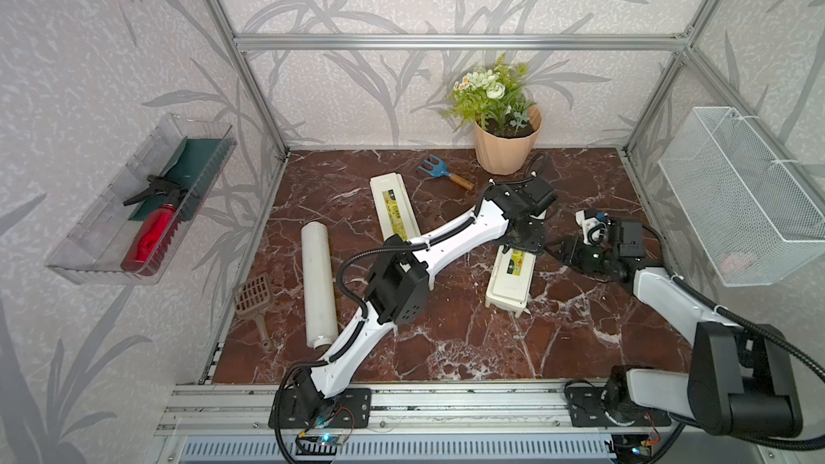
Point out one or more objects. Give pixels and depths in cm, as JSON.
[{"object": "left plastic wrap roll", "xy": [319, 282], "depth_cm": 88.3}, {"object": "potted green plant", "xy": [507, 132], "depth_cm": 111.1}, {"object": "white wire mesh basket", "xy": [734, 221], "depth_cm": 87.0}]
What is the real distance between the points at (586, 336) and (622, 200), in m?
0.44
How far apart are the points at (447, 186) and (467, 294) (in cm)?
35.1
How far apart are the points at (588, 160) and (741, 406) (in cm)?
85.7
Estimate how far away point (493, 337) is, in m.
0.84
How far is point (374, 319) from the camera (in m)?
0.59
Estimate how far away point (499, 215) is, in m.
0.63
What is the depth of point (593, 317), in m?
0.88
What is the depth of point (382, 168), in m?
1.18
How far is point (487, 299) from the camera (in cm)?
83.7
